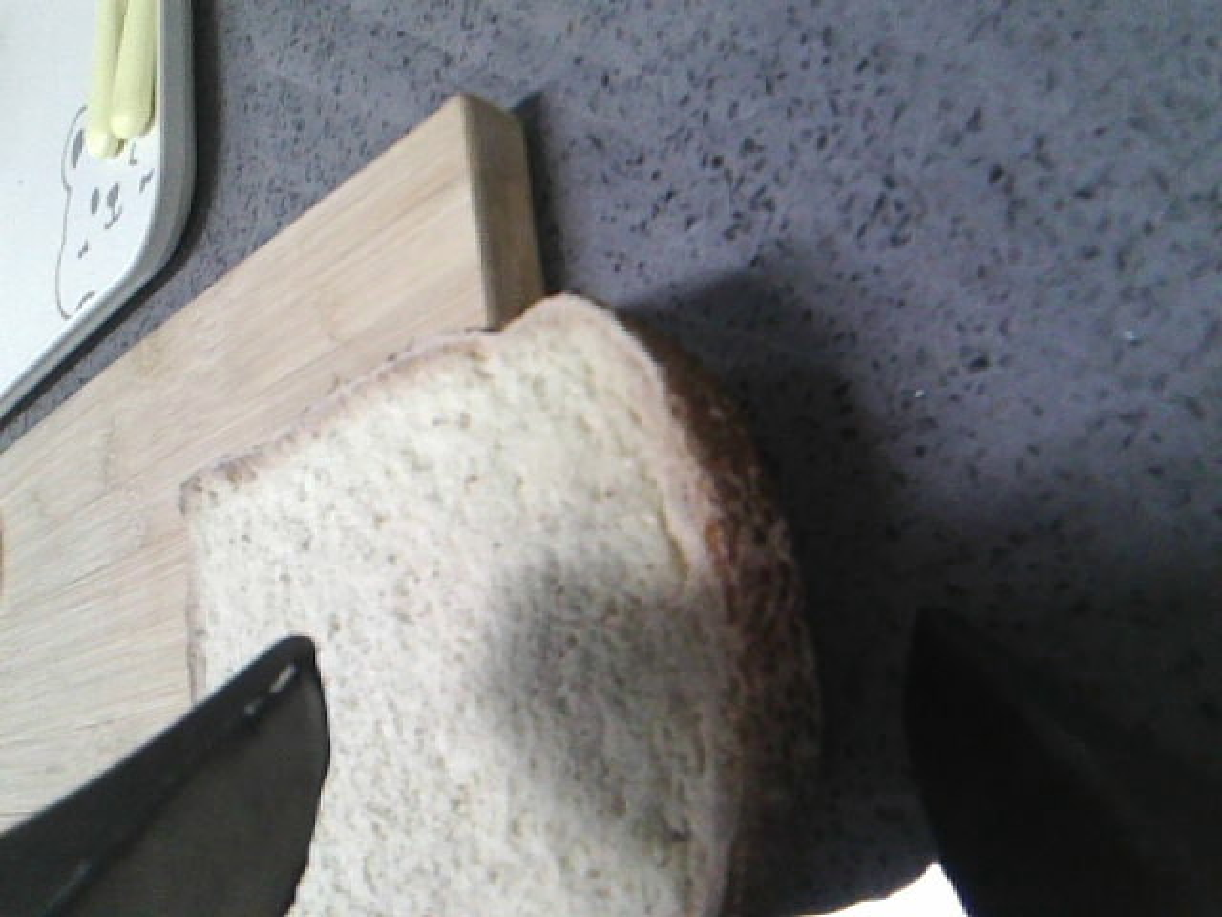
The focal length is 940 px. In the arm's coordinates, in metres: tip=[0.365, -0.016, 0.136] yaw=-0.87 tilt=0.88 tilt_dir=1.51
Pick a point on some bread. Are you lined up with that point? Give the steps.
Bread: at (524, 539)
Spot straight below the gripper: (657, 691)
Error right in the image ~ -0.024 m
Error up in the image ~ 0.021 m
Image right, in the arm's axes = (cos(yaw), sin(yaw)) = (cos(-0.87), sin(-0.87)) = (0.645, -0.764)
Image up, in the arm's axes = (-sin(yaw), cos(yaw)) = (0.764, 0.645)
Move = error right * image right + error up * image up = -0.024 * (0.645, -0.764) + 0.021 * (0.764, 0.645) = (0.001, 0.032) m
Target = tip + move = (0.365, -0.016) + (0.001, 0.032) = (0.366, 0.016) m
Length of the move = sqrt(0.001**2 + 0.032**2) = 0.032 m
Lined up (within 0.02 m)? 0.032 >= 0.02, so no
